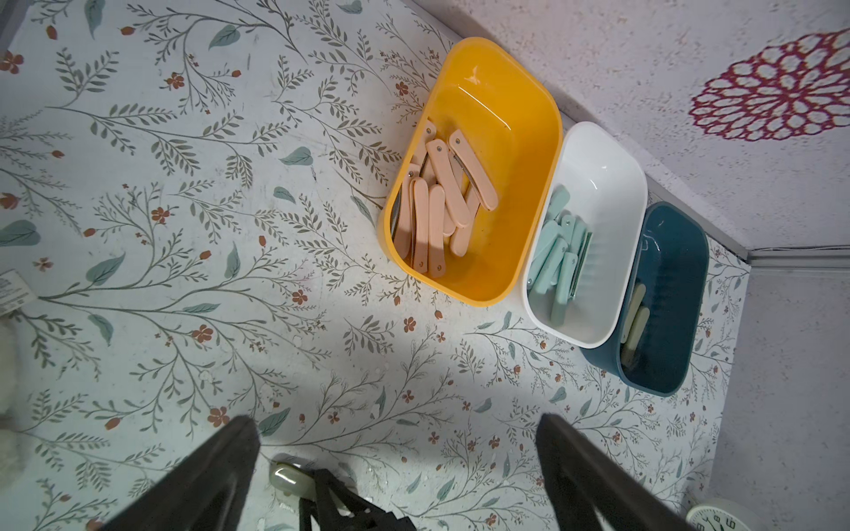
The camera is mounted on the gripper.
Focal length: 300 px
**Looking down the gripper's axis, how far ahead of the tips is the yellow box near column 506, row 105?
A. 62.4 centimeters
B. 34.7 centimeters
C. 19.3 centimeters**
B.

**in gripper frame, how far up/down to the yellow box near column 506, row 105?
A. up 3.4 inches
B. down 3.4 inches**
A.

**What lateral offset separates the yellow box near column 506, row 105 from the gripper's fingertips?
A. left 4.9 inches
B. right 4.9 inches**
B.

